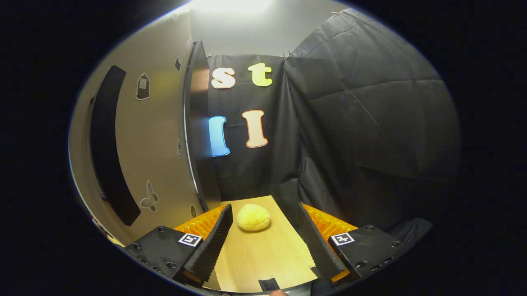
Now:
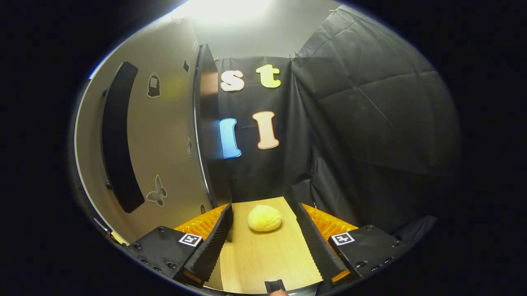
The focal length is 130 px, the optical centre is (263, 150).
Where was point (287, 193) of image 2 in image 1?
[275, 192]
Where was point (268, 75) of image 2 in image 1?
[260, 74]
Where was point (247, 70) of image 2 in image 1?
[239, 68]
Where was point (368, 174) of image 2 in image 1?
[356, 175]
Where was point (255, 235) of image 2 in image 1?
[245, 234]
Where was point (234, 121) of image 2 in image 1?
[223, 119]
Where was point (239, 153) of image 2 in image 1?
[227, 152]
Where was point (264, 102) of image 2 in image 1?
[254, 101]
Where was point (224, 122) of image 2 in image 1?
[213, 120]
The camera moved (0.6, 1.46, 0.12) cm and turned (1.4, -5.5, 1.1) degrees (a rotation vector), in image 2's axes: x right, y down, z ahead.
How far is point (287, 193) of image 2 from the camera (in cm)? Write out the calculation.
Same point in image 1: (275, 192)
Lens distortion: too large to triangulate
Depth by eye ~ 100.6 cm
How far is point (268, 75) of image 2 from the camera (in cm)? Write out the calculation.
Same point in image 1: (260, 74)
Lens distortion: too large to triangulate
Depth by eye ~ 97.9 cm
